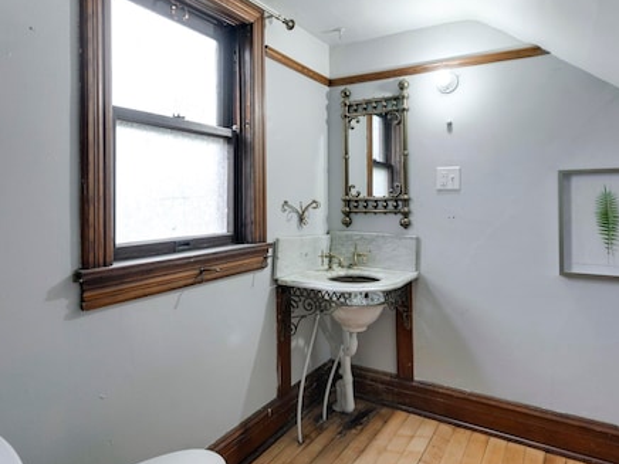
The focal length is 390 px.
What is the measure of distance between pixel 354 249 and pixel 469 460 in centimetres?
123

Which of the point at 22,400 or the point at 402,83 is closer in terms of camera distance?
the point at 22,400

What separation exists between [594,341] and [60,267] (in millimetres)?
2187

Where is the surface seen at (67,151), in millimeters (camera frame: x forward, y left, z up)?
(1239, 728, 249)

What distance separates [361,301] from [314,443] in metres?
0.76

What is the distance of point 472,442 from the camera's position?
6.45ft

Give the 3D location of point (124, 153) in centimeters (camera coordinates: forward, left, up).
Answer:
(148, 67, 29)

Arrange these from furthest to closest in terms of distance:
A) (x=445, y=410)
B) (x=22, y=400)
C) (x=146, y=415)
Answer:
1. (x=445, y=410)
2. (x=146, y=415)
3. (x=22, y=400)

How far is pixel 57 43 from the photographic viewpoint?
1199 mm

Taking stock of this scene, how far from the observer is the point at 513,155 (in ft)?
6.24

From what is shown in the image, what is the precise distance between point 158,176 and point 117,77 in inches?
15.2

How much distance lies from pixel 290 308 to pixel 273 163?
79 cm

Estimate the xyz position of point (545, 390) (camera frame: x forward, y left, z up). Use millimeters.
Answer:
(1890, -1184, -791)

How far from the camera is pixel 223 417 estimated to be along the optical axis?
180 centimetres

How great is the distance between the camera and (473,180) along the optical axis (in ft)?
6.63

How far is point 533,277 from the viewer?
6.17 feet

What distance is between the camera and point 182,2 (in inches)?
64.6

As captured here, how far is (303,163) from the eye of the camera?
2272 millimetres

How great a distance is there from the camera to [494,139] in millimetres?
1946

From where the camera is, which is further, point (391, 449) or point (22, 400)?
point (391, 449)

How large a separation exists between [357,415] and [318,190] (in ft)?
4.35

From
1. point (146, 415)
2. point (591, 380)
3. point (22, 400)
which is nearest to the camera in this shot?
point (22, 400)
